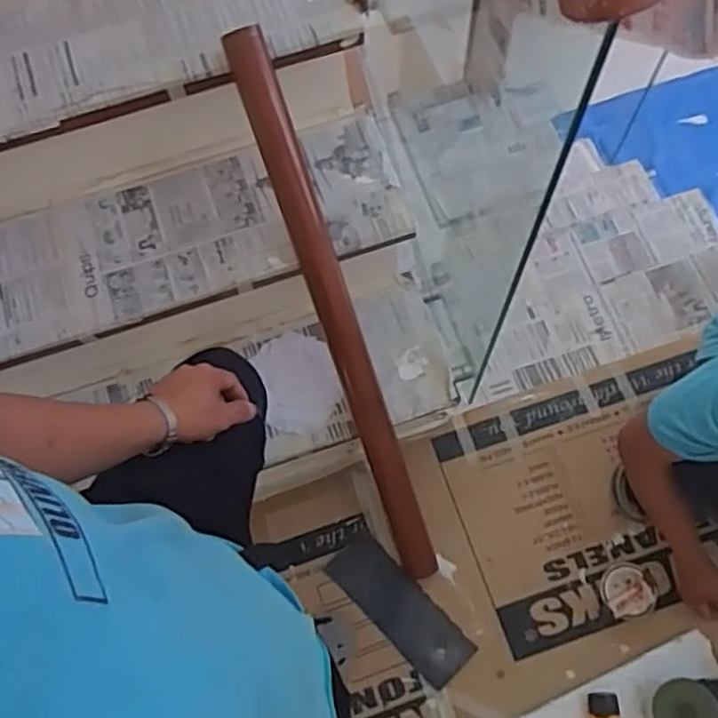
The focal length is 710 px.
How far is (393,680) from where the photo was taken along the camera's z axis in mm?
1336

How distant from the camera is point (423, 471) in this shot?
1480 millimetres

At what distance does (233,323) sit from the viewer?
54.01 inches

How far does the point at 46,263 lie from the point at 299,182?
18.33 inches

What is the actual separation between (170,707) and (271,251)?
94.2cm

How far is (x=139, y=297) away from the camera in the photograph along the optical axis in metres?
1.178

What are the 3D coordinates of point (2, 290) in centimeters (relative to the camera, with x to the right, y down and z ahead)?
(-60.6, -11.7, 120.6)

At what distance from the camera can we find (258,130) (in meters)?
1.131

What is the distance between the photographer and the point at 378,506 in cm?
145.3

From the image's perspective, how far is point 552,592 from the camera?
4.484ft

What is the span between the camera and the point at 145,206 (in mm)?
1238

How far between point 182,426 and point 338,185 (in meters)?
0.703

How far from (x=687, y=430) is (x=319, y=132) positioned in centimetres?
79.5

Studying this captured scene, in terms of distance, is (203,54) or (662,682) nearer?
(203,54)

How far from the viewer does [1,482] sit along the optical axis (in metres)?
0.317

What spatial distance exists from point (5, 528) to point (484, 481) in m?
1.247

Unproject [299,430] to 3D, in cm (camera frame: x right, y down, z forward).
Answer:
(-10.8, 13.1, 130.1)

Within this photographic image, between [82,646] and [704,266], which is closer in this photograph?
[82,646]

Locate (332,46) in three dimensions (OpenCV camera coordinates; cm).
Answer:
(-4.1, -49.0, 111.5)

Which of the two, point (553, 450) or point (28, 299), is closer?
point (28, 299)

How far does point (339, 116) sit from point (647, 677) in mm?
1144

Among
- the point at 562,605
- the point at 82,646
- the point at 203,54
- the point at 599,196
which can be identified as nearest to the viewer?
the point at 82,646

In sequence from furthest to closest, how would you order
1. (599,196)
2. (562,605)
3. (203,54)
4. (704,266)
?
(599,196)
(704,266)
(562,605)
(203,54)
